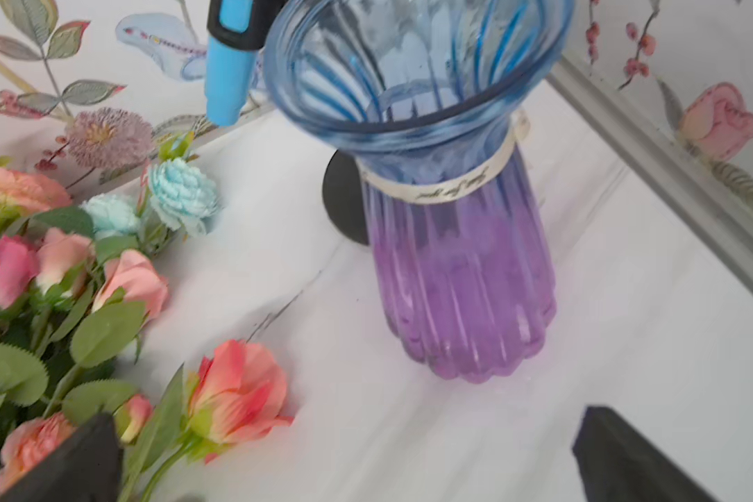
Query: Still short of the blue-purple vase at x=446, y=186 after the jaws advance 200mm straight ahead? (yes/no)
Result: No
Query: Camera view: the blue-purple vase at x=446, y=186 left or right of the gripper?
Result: right
